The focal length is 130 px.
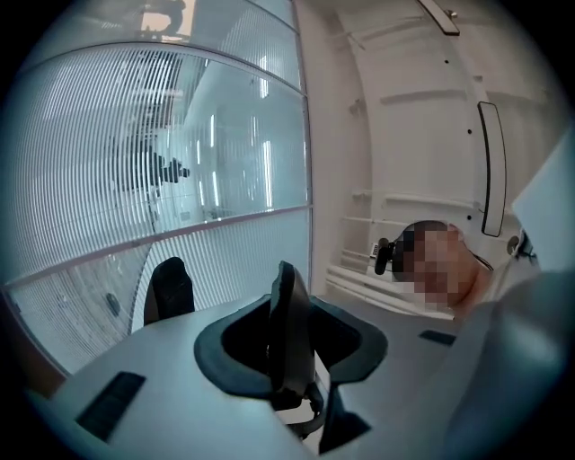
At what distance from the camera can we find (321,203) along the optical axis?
57.30 inches

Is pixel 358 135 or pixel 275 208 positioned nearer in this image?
pixel 275 208

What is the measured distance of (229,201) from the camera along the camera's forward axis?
76.5 centimetres

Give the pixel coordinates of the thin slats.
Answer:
(108, 179)

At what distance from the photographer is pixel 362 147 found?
1755 millimetres

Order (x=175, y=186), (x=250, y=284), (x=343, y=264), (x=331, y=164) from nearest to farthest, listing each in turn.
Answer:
(x=175, y=186), (x=250, y=284), (x=331, y=164), (x=343, y=264)

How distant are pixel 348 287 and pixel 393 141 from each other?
2.11 metres

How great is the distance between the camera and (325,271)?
1827 mm

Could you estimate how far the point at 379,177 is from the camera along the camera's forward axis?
5.467 ft

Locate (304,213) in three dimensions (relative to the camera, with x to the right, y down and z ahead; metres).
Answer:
(0.157, -0.155, 1.293)

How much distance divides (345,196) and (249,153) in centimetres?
156.8

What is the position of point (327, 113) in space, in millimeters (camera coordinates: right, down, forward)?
(476, -1395, 1308)

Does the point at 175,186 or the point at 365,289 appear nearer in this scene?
the point at 175,186

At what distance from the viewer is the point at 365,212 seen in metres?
1.97

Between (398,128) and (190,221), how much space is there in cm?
252.1

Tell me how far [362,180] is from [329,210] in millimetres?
909

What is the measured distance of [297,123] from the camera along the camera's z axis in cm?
105.6

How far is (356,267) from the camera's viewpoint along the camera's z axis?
2.02m
